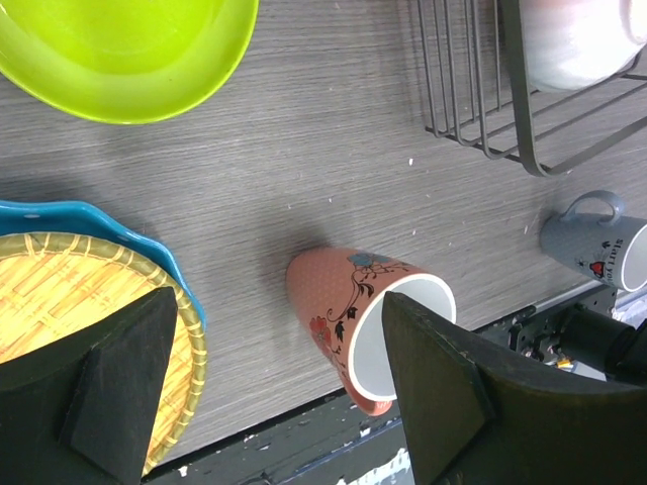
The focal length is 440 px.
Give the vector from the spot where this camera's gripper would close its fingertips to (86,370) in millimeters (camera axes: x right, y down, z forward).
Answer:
(-28, 6, -70)

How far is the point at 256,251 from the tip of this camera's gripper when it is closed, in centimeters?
16.1

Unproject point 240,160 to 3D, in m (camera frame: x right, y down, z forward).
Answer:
(-0.055, -0.054, 0.281)

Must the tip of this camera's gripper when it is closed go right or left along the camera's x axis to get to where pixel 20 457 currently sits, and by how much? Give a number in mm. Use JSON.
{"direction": "left", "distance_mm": 27}

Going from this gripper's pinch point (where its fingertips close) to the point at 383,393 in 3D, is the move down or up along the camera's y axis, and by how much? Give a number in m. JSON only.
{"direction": "down", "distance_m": 0.072}

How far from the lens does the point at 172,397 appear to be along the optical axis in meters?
0.271

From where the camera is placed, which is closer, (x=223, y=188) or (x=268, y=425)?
(x=223, y=188)

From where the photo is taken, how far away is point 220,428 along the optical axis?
331 millimetres

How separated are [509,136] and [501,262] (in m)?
0.129

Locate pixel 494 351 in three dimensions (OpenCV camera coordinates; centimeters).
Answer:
(3.5, 2.2, 9.3)

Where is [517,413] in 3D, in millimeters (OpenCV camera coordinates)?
(29, 25, 67)

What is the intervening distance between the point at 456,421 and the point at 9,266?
0.214m

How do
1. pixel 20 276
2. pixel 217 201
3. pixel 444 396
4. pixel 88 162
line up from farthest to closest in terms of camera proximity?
pixel 217 201, pixel 88 162, pixel 20 276, pixel 444 396

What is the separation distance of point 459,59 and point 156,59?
0.791ft

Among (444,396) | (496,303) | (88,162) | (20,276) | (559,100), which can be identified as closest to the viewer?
(444,396)

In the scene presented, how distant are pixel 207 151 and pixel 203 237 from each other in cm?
5.6

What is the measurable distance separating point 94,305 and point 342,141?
0.198 meters

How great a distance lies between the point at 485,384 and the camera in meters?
0.078

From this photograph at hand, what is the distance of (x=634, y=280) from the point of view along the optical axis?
0.440 meters

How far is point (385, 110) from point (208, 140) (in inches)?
5.52

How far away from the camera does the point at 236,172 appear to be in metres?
0.282

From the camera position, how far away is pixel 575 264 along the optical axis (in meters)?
0.458

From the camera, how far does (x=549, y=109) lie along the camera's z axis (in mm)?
435

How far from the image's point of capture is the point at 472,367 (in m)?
0.083

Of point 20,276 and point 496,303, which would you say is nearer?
point 20,276

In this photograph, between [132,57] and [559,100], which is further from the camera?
[559,100]

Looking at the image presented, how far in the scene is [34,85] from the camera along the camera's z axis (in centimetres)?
19.5
